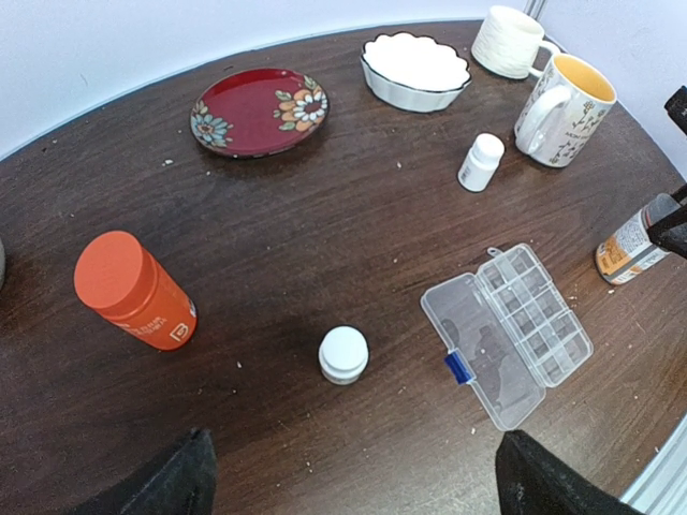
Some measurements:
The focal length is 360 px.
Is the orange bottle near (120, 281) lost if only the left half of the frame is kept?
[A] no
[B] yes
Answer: [A] no
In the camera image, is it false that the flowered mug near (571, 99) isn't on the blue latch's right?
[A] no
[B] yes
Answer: [B] yes
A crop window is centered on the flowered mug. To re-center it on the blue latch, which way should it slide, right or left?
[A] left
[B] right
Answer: [A] left
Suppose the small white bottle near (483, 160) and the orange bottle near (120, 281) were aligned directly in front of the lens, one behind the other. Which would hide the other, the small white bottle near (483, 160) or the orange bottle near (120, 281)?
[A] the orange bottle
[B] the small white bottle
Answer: [A] the orange bottle
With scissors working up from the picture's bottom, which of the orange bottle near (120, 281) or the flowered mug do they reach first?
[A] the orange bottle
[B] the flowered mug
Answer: [A] the orange bottle
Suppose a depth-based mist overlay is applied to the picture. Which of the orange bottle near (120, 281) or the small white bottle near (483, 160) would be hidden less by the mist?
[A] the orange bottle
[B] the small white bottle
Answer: [A] the orange bottle
